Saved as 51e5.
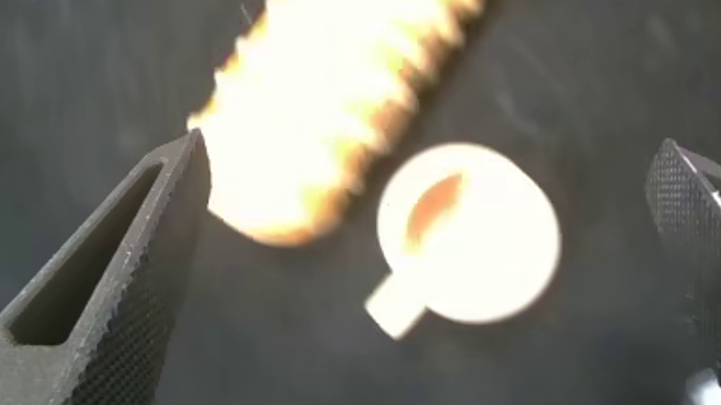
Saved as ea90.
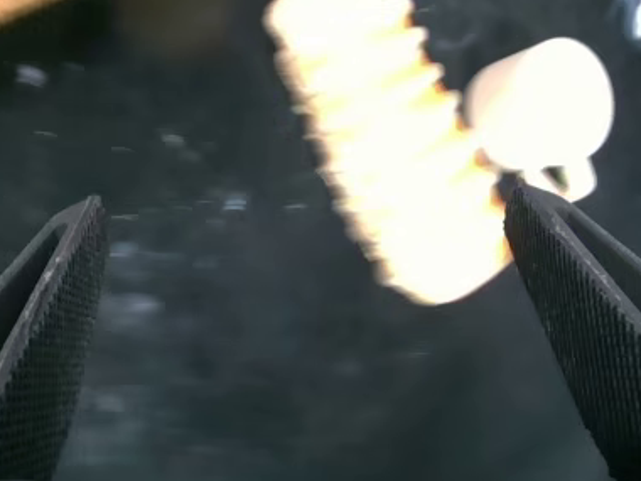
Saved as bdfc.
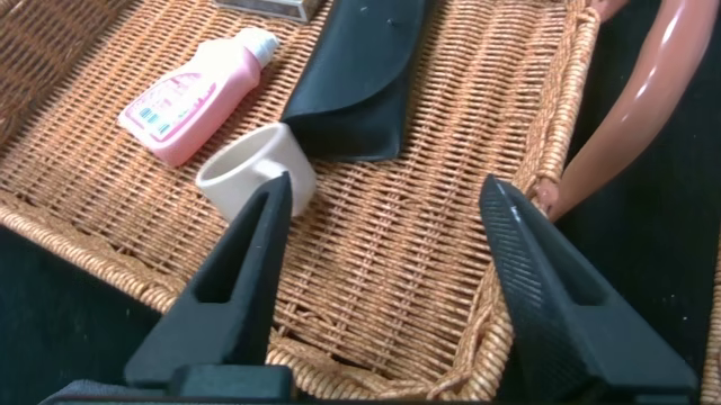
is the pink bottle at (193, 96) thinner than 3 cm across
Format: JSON {"result": false}
